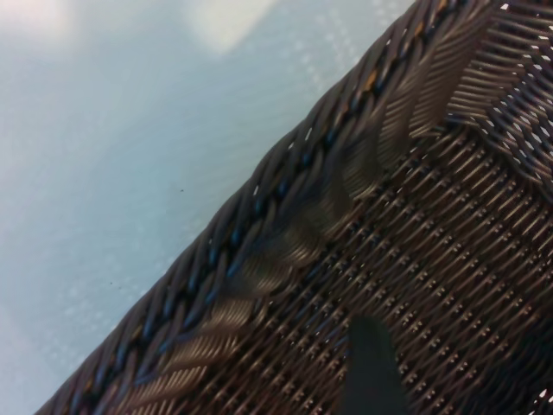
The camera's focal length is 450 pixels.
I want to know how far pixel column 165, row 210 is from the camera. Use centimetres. approx. 20.6 centimetres
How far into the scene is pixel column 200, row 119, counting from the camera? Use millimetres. approx. 206 millimetres
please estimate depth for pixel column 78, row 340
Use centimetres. approx. 20.4 centimetres
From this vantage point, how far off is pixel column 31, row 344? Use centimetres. approx. 20.2 centimetres
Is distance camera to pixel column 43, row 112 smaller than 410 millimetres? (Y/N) Y
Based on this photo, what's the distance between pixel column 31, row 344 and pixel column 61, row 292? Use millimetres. approx. 26 millimetres
